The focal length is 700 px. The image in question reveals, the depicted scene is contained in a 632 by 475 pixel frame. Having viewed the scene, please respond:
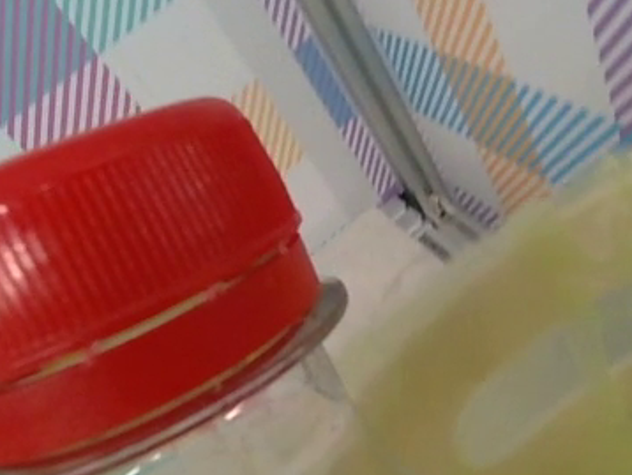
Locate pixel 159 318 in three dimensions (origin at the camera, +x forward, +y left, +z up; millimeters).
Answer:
(74, 16, -9)

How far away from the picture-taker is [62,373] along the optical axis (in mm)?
71

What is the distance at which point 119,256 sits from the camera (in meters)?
0.072

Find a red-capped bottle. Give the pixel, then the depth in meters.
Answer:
(89,271), 0.071 meters

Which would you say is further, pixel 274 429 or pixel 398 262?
pixel 398 262

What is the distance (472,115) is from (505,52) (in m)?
0.108

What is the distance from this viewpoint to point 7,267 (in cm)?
7.0

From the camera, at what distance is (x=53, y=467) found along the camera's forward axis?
7.6cm

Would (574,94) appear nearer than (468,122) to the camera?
Yes

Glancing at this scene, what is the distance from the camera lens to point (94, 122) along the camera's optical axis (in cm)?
55.3

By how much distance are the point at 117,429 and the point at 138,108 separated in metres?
0.519

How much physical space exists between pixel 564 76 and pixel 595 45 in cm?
4.2

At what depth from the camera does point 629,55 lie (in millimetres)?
307

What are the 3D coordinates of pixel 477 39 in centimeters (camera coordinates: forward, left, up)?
(42.5, -10.0, 12.1)

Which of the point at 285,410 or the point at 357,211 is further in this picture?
the point at 357,211

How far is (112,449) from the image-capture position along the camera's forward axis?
74mm

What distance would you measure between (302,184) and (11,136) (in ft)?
0.800

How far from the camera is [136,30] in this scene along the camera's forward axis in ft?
1.767
